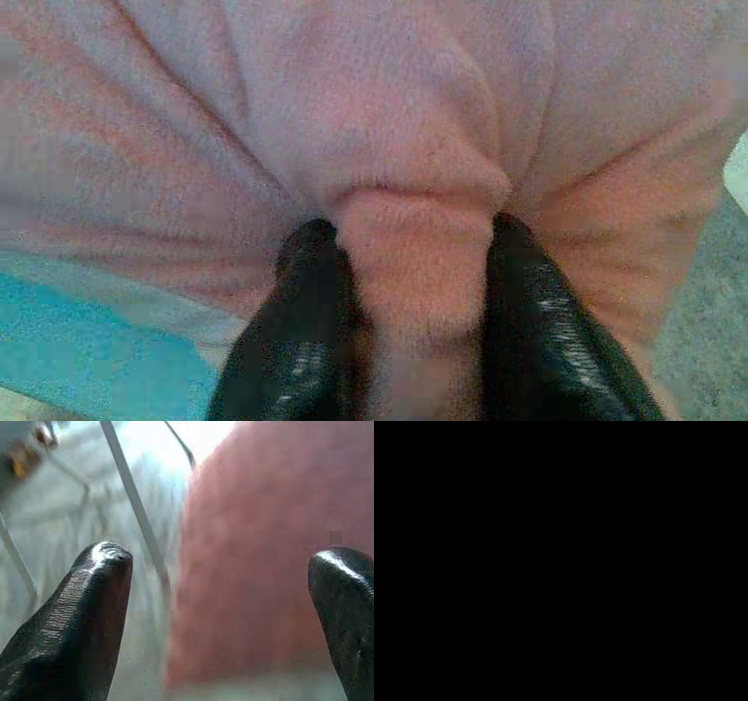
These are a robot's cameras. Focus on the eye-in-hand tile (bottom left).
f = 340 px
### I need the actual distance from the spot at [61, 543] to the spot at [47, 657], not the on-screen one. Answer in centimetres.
roughly 96 cm

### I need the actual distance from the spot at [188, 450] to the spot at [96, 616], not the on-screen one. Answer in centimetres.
roughly 92 cm

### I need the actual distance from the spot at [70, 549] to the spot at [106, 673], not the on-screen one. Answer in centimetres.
roughly 90 cm

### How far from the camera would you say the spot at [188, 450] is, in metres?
Somewhere near 0.94 m.

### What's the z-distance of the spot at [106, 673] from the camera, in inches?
Maybe 3 in.

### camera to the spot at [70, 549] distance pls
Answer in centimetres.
93 cm from the camera.

